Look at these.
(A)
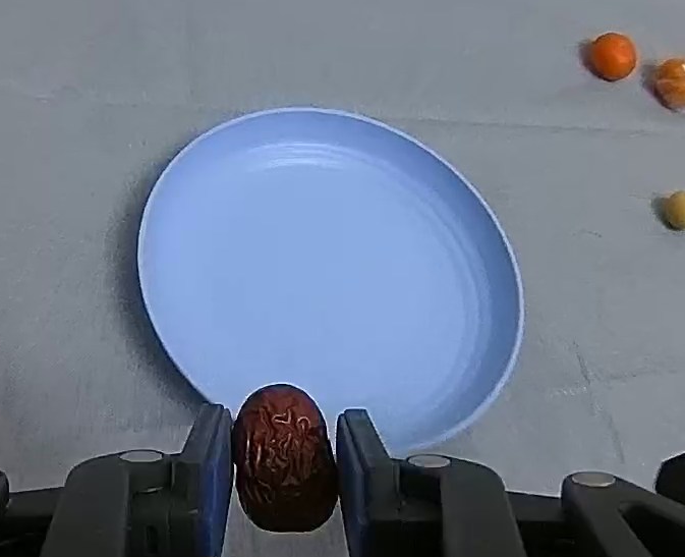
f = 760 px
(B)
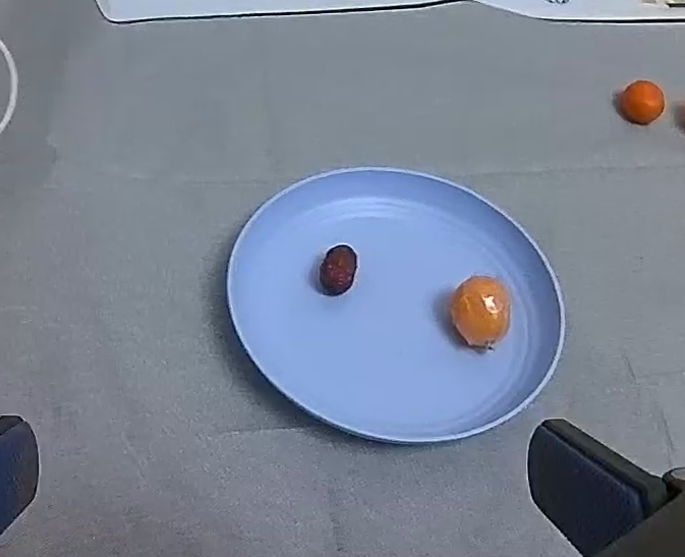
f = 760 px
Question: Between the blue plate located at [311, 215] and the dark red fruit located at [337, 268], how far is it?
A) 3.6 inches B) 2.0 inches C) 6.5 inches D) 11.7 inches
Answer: B)

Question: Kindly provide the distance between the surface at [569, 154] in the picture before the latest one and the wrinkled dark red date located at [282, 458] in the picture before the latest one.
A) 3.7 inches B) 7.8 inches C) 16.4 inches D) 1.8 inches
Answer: C)

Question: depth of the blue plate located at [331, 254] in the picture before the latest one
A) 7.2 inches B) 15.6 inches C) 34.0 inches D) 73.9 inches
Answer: B)

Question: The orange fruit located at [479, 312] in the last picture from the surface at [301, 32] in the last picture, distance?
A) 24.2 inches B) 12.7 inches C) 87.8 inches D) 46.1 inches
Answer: B)

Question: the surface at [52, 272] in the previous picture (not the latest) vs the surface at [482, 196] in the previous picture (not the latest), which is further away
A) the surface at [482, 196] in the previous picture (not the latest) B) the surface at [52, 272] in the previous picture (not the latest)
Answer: A)

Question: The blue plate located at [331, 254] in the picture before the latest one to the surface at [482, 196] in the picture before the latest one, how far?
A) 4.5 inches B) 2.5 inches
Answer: A)

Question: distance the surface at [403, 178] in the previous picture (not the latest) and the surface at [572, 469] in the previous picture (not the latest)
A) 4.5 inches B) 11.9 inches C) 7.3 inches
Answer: C)

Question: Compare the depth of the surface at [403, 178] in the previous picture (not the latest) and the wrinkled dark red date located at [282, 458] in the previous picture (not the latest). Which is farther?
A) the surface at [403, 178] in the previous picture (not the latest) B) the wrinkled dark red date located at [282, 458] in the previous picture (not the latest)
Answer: A)

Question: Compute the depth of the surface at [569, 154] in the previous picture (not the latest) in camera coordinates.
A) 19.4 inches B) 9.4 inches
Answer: A)

